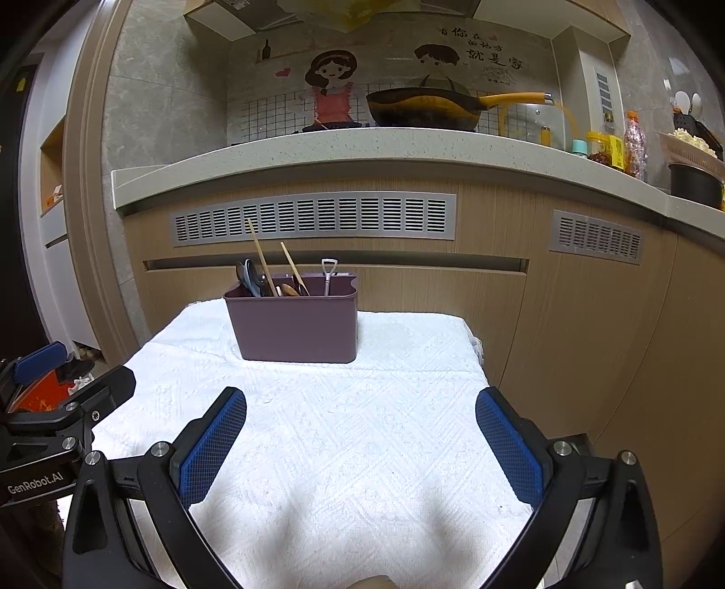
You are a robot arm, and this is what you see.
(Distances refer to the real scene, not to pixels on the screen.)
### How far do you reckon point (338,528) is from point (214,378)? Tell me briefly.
About 276 millimetres apart.

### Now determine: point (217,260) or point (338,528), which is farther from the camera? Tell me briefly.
Point (217,260) is more distant.

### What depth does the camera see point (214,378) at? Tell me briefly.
Estimated at 355 millimetres.

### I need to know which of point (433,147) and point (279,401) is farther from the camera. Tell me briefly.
Point (433,147) is farther.

